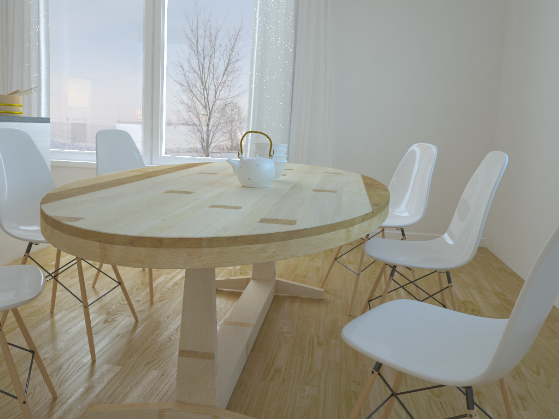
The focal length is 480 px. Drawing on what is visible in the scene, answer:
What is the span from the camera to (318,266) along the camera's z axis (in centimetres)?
340

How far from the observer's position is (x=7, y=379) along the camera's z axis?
5.92 feet

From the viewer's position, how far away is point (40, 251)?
11.4 ft

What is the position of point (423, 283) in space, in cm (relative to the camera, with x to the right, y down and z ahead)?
(92, 47, 313)

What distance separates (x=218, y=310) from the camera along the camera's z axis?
254 centimetres

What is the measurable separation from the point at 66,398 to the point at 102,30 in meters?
3.73

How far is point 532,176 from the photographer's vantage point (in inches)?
127

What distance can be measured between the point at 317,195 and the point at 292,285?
1.20 metres

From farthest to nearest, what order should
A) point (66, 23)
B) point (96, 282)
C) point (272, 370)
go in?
point (66, 23), point (96, 282), point (272, 370)

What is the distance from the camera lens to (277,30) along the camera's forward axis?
161 inches

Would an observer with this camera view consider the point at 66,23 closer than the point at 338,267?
No

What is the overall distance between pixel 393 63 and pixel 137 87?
92.8 inches

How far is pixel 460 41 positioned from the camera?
3.97m

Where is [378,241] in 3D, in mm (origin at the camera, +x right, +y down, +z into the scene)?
(440, 139, 2154)

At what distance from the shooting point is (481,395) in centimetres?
184

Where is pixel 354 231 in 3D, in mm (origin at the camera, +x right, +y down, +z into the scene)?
(204, 60, 1313)

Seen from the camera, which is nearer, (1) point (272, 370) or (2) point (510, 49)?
(1) point (272, 370)

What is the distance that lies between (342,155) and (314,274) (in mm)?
1412

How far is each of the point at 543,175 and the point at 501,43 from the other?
146cm

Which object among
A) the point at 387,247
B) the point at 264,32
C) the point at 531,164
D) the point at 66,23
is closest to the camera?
the point at 387,247

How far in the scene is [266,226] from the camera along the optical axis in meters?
1.13

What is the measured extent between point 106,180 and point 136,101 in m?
2.93
